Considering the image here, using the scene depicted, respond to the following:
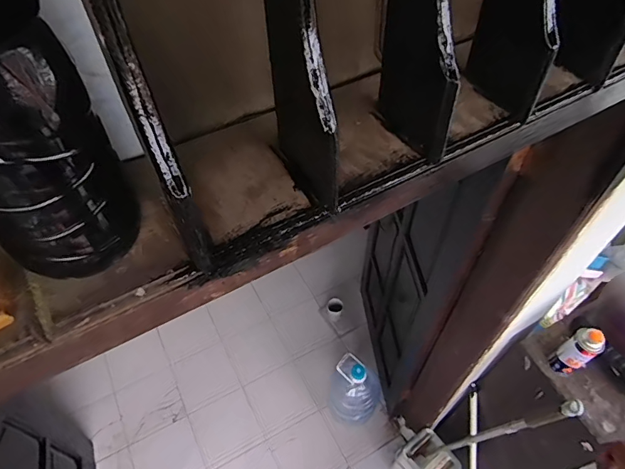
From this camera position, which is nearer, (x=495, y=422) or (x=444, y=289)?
(x=444, y=289)

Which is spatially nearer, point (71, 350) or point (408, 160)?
point (71, 350)

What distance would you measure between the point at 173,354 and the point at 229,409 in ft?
1.393

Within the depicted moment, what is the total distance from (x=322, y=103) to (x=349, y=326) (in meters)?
2.380

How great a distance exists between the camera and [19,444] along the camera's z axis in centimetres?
153.2

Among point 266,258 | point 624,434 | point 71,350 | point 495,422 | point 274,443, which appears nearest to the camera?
point 71,350

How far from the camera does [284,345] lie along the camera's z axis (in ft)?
7.820

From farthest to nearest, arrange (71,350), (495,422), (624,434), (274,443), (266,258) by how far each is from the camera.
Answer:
1. (274,443)
2. (495,422)
3. (624,434)
4. (266,258)
5. (71,350)

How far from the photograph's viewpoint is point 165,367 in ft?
7.602

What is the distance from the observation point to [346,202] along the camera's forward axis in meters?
0.341

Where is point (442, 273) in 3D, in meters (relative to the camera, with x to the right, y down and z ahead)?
(0.395, 0.117, 1.305)

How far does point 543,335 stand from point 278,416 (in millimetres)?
1412

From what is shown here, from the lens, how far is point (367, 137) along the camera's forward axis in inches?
14.87

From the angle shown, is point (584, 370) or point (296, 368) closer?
point (584, 370)

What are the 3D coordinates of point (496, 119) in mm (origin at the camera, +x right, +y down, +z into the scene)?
(169, -106, 395)

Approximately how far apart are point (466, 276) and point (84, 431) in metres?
1.997

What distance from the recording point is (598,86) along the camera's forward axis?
42.9 cm

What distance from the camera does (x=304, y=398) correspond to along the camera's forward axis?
227.0 centimetres

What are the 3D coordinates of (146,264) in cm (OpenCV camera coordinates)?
(-11.5, 2.1, 29.9)

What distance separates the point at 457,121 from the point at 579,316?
1.147 meters

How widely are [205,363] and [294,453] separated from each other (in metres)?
0.661

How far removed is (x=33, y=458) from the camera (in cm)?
158.8

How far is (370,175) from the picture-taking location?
0.351 meters
